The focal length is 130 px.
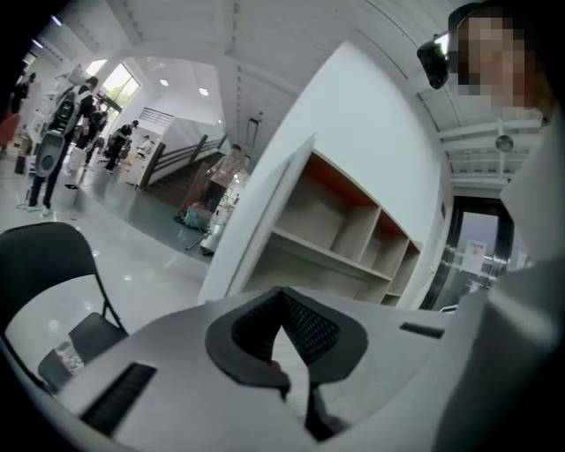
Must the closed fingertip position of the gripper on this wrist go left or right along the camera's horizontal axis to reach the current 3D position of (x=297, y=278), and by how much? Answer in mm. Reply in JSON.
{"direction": "right", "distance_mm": 49}

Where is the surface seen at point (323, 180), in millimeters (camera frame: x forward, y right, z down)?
(430, 141, -146)

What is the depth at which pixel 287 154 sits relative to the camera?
1.340ft

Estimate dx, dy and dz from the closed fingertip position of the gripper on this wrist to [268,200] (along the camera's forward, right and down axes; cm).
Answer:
(30.4, -5.0, -12.4)

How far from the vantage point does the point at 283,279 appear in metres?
0.47

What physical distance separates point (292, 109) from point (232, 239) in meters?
0.49

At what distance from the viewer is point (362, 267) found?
15.91 inches

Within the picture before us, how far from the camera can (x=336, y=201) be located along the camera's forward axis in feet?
1.61

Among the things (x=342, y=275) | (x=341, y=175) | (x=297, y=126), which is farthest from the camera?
(x=342, y=275)

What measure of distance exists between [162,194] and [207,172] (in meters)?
1.41

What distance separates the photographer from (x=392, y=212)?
1.965ft

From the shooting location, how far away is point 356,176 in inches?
19.38

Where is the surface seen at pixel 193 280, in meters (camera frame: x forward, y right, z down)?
(1.324, -1.036, 0.672)

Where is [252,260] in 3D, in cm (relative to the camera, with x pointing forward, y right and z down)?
(28.9, -6.8, 8.5)

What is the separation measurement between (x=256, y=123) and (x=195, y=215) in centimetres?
237.4

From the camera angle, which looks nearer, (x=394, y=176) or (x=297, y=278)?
(x=297, y=278)

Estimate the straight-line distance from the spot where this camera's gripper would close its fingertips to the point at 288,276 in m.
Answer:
0.39

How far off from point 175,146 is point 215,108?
159.9 cm

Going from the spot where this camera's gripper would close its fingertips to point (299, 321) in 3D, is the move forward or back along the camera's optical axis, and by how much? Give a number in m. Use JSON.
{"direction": "back", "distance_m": 0.032}

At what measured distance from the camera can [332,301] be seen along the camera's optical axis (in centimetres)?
7.7

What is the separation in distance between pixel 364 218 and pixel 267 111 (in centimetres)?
291.3

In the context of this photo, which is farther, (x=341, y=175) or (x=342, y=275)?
(x=342, y=275)

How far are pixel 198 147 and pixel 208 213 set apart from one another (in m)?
3.23

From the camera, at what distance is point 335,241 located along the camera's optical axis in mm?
509

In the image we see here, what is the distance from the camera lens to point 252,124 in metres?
2.62

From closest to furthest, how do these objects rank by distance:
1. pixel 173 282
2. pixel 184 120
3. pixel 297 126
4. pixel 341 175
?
pixel 341 175 → pixel 297 126 → pixel 173 282 → pixel 184 120

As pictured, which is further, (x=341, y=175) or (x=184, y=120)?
(x=184, y=120)
